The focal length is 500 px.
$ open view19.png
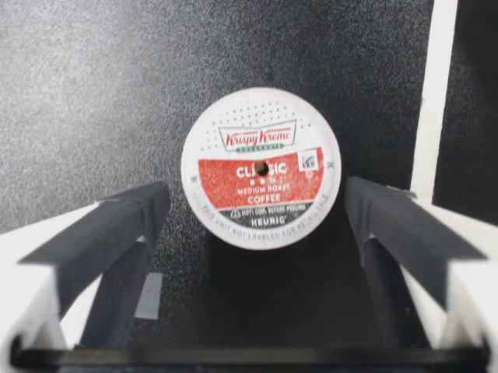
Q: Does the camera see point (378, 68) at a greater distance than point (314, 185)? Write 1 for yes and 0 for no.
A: 1
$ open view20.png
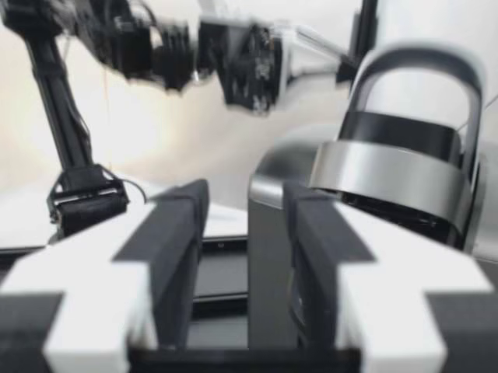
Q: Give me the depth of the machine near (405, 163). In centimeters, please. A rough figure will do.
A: 28cm
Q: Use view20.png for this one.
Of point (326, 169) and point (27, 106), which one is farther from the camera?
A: point (27, 106)
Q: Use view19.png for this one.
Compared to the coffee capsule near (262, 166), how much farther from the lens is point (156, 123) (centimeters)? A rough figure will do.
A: 4cm
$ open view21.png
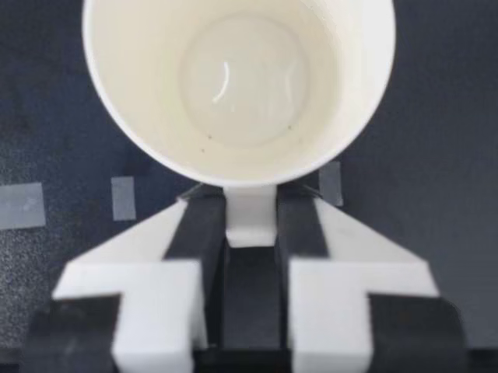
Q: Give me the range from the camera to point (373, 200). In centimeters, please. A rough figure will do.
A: 21cm
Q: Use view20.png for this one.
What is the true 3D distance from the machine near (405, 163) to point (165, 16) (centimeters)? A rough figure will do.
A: 67cm
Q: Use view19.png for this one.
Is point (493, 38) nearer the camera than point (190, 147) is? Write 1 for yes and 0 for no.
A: 0
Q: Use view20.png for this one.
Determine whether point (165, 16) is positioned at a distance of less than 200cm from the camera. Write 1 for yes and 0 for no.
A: 1
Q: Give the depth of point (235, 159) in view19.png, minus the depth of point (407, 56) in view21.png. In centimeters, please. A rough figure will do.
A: -5cm
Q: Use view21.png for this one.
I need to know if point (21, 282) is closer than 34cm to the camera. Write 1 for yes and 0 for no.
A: 1
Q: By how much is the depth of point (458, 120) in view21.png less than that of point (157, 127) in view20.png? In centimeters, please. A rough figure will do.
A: 72cm
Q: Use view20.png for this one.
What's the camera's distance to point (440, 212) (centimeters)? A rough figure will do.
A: 28cm
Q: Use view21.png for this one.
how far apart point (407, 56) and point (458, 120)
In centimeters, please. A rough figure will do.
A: 3cm
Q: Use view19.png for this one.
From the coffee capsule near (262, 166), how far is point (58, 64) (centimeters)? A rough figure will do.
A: 10cm
